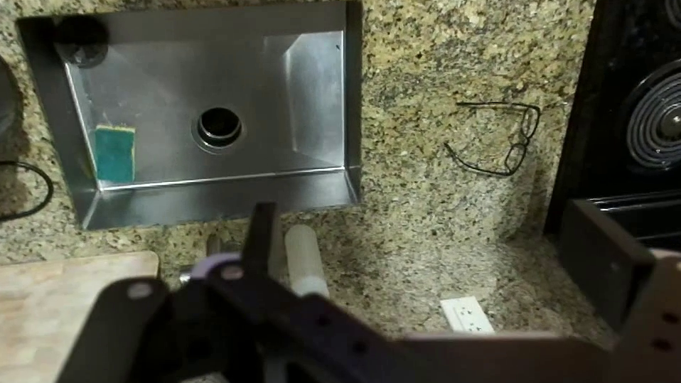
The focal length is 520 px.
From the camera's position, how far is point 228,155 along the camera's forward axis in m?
1.05

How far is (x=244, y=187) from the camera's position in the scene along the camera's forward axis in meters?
1.05

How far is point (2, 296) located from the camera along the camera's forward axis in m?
0.88

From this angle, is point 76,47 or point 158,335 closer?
point 158,335

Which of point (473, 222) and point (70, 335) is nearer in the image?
point (70, 335)

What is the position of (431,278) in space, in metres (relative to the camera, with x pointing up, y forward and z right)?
(-0.166, 1.010, 0.175)

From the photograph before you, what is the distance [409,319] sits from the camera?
0.92m

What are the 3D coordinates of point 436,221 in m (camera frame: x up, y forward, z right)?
(-0.059, 1.050, 0.191)

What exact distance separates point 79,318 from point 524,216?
0.85 m

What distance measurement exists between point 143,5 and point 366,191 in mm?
493

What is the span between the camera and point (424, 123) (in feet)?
3.03

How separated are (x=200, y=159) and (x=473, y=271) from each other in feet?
1.92

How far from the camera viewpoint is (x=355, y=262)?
3.440 feet

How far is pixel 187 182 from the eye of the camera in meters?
1.06

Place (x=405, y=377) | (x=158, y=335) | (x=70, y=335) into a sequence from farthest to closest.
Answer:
1. (x=70, y=335)
2. (x=158, y=335)
3. (x=405, y=377)

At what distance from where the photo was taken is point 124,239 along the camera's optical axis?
940 mm

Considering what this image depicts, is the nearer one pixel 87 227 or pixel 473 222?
pixel 87 227

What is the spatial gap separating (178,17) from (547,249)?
84.2cm

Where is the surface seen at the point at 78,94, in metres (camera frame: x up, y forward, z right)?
(0.175, 0.927, -0.474)

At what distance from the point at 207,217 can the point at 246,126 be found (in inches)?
7.66

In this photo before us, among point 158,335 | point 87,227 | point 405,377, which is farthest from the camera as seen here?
point 87,227

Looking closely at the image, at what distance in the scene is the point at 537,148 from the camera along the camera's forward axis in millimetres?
996

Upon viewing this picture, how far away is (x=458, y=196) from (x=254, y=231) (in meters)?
0.92
